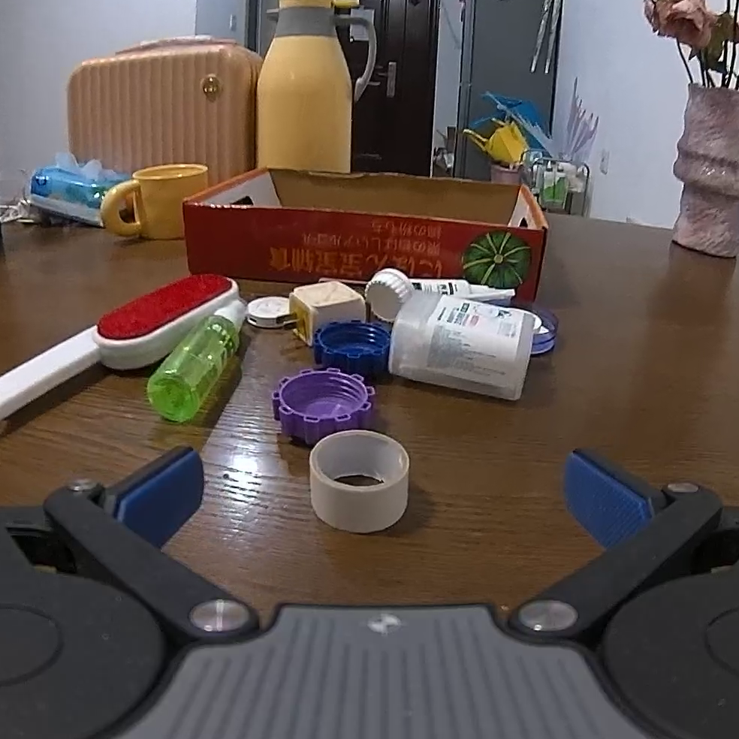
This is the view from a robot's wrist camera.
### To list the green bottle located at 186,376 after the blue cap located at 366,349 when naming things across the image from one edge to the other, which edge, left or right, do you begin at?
right

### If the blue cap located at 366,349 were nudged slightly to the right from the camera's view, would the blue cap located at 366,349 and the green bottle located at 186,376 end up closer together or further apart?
further apart

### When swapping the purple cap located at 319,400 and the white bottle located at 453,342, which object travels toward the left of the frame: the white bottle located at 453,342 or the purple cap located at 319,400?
the white bottle

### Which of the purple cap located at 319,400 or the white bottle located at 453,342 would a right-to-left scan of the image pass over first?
the white bottle

